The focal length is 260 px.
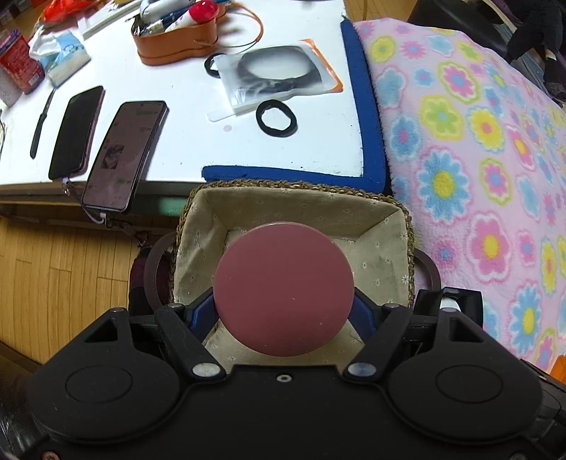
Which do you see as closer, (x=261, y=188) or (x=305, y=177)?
(x=261, y=188)

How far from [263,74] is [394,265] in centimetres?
29.6

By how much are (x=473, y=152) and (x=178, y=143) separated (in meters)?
0.358

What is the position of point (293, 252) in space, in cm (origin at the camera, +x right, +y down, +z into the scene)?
(0.4, 1.0, 12.0)

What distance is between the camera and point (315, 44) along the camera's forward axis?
1.203 feet

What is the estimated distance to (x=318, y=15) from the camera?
0.395 m

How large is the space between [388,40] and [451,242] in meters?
0.327

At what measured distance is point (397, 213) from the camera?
268mm

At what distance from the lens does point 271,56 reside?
32.7 cm

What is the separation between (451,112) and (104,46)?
2.059 ft

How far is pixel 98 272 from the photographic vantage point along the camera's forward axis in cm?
52.3

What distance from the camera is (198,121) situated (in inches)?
12.17

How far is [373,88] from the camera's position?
347 millimetres

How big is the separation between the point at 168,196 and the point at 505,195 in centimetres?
42.0

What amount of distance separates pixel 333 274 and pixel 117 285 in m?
0.591

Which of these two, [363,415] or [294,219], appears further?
[294,219]

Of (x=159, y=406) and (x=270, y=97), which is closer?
(x=159, y=406)

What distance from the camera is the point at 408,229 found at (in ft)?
0.851

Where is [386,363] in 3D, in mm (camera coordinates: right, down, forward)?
(27, 36, 61)

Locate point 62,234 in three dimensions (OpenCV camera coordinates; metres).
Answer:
(-0.605, 0.009, 0.526)

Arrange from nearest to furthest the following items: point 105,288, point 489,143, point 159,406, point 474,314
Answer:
point 159,406
point 474,314
point 489,143
point 105,288

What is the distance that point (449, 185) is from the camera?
24.1 cm

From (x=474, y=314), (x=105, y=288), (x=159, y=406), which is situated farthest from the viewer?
(x=105, y=288)
